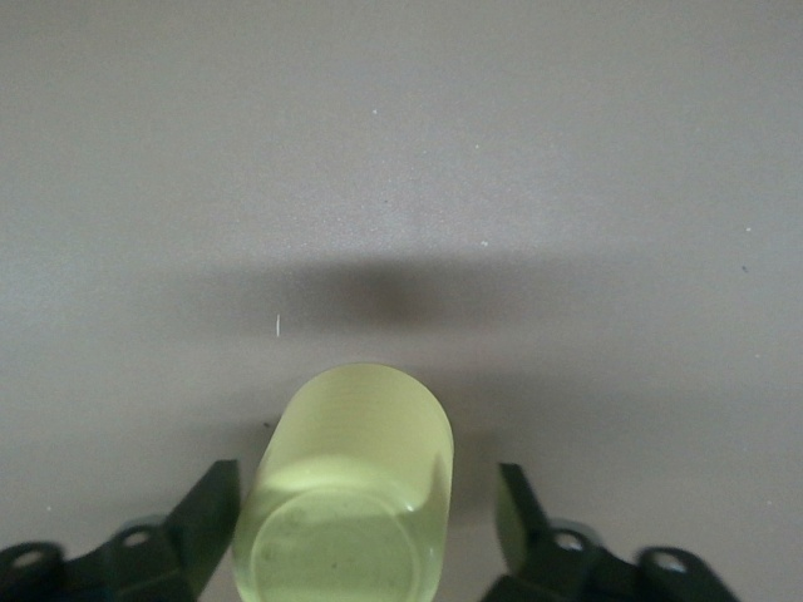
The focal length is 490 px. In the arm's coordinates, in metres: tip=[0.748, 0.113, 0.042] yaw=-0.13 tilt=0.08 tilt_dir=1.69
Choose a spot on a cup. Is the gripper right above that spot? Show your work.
Cup: pixel (359, 425)
Going straight down, the gripper lands at: (372, 479)
Offset right in the picture ≈ -0.002 m
Offset up in the picture ≈ 0.024 m
Picture right, in the arm's axes = (cos(yaw), sin(yaw)) = (cos(-0.13), sin(-0.13)) = (0.992, -0.130)
Picture up, in the arm's axes = (-sin(yaw), cos(yaw)) = (0.130, 0.992)
Move = offset right * picture right + offset up * picture up = -0.002 * (0.992, -0.130) + 0.024 * (0.130, 0.992) = (0.001, 0.024) m
Target = tip + move = (0.748, 0.113) + (0.001, 0.024) = (0.749, 0.137) m
Distance to move = sqrt(0.001^2 + 0.024^2) = 0.024 m
Lined up (within 0.02 m)? 0.024 >= 0.02, so no
